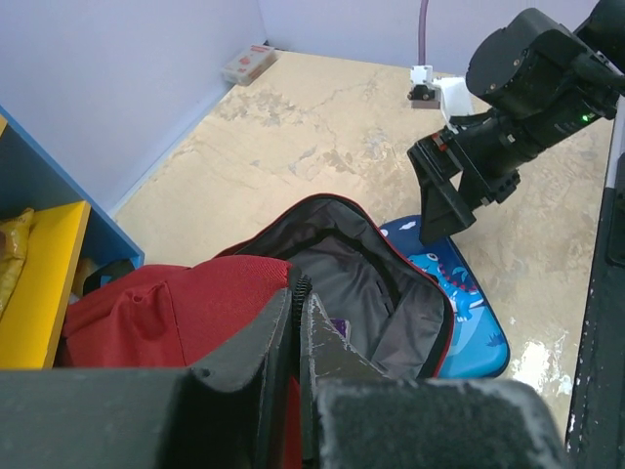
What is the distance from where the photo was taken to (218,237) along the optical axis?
0.585m

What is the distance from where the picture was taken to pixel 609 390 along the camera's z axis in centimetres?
38.7

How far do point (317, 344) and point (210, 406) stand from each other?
0.176ft

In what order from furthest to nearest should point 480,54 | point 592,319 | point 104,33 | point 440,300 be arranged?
point 104,33
point 592,319
point 440,300
point 480,54

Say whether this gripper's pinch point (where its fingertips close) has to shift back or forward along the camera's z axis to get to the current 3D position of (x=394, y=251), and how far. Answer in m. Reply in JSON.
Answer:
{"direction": "forward", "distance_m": 0.233}

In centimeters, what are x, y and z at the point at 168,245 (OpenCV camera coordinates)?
(-23.4, 1.3, 59.1)

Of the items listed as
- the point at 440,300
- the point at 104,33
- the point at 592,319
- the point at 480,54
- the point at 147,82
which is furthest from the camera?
the point at 147,82

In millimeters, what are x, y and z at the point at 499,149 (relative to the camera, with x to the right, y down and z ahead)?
(173, -85, 362)

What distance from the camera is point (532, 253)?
1.614ft

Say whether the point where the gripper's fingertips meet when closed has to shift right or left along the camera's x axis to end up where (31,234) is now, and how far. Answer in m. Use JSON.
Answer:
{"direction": "left", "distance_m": 0.334}

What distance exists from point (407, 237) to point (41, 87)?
55.0 centimetres

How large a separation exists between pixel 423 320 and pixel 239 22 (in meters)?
0.766

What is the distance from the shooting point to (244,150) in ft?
2.270

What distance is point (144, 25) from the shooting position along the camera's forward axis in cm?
63.9

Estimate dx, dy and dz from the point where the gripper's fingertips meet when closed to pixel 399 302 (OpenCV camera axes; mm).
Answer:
(94, 44, 254)

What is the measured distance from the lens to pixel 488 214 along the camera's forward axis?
536 mm

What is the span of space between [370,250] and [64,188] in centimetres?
36.9

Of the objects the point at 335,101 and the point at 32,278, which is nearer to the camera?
the point at 32,278

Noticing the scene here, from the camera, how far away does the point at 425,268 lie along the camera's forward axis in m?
0.456

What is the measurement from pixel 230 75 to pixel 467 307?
67.4 centimetres

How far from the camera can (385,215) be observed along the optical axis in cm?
56.2

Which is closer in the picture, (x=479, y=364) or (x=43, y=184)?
(x=479, y=364)

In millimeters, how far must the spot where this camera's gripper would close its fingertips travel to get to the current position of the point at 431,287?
259

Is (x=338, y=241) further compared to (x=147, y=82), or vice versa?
(x=147, y=82)

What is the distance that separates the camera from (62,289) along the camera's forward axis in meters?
0.397

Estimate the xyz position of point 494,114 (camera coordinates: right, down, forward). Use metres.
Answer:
(0.172, -0.120, 0.370)

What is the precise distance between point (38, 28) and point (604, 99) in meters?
0.664
